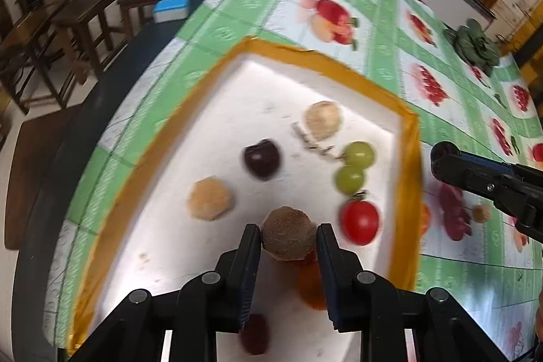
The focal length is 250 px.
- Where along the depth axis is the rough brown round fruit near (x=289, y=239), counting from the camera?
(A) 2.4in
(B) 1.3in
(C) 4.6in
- C
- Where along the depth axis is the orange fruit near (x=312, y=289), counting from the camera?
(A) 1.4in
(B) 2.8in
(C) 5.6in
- C
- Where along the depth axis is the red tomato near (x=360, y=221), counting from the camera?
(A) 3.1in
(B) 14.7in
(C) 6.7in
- C
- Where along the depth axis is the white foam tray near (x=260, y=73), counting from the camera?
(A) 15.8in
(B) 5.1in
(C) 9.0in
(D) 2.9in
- C
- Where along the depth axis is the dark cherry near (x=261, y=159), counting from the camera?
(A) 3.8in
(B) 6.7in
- B
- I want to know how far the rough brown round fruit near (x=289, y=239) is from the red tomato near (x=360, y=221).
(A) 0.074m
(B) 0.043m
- A
